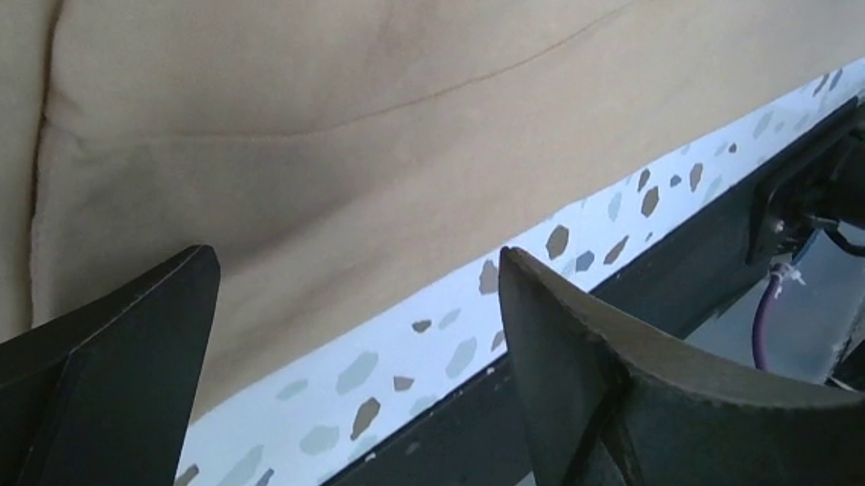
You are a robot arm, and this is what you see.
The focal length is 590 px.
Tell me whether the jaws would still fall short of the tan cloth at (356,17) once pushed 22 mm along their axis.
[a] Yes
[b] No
[a] Yes
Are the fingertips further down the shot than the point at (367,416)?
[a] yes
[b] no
[b] no
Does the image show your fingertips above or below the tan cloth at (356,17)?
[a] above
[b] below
[b] below
